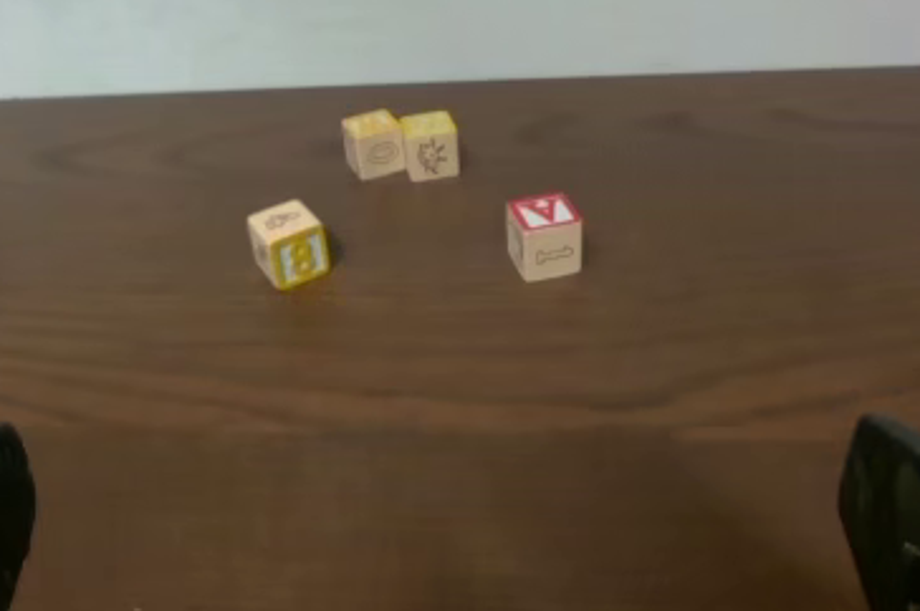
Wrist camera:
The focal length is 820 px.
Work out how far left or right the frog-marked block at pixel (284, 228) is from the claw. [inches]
Left 2.7 inches

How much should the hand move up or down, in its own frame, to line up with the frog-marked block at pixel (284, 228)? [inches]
Down 4.3 inches

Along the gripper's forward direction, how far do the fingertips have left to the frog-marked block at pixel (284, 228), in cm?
About 28.1 centimeters

